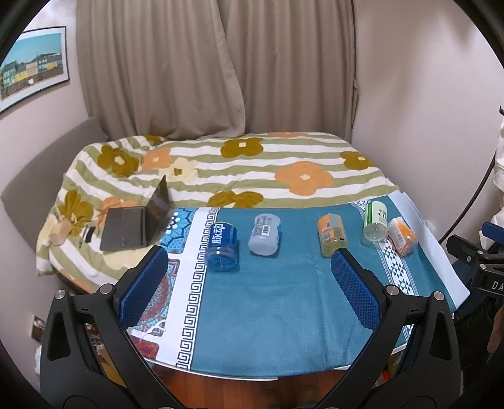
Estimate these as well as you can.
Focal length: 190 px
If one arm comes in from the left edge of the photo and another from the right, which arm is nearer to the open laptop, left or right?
left
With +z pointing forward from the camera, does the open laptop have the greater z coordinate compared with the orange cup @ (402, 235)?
yes
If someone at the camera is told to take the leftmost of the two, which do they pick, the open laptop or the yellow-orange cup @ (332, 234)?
the open laptop
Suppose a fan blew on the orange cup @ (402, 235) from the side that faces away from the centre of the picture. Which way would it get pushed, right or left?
left
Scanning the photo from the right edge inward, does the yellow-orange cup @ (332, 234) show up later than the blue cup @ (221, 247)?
no
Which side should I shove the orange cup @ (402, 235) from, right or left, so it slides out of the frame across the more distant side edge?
right
